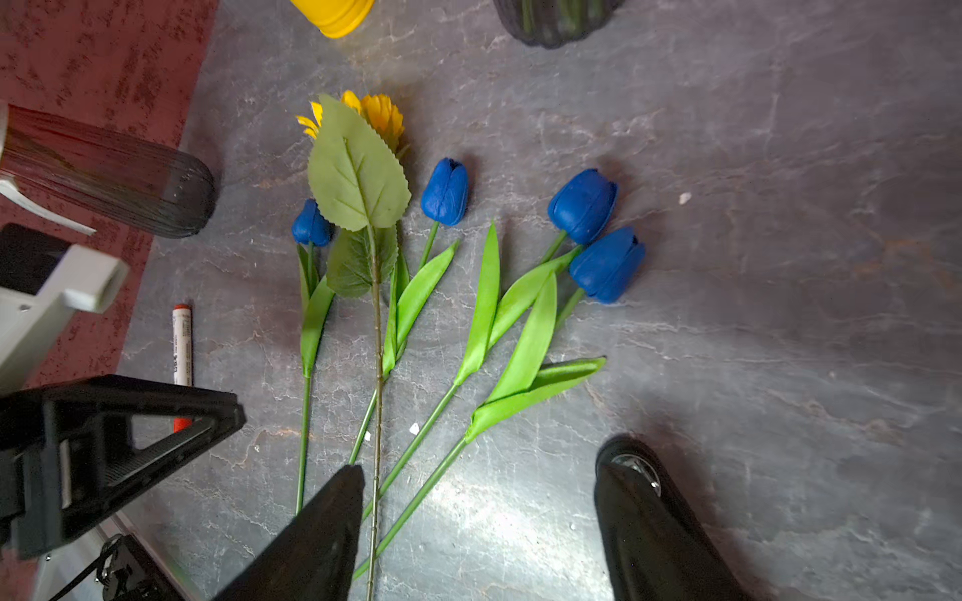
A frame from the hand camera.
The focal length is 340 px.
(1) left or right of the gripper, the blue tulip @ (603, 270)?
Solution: Right
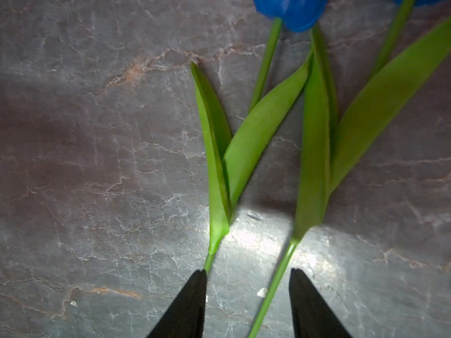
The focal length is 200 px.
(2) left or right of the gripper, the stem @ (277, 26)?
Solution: Right
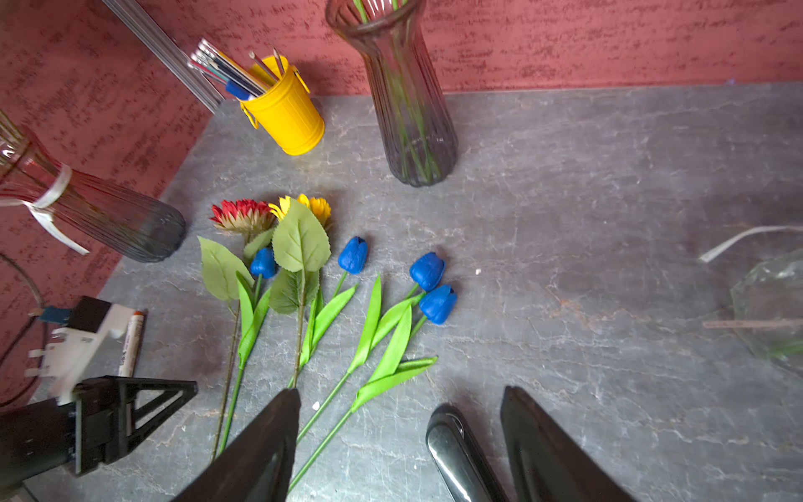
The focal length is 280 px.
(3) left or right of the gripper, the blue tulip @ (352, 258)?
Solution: Left
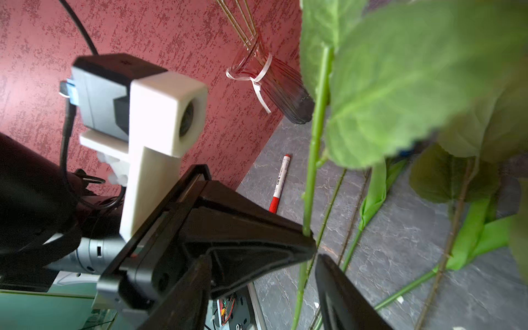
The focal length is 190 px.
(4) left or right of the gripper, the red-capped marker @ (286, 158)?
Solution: Right
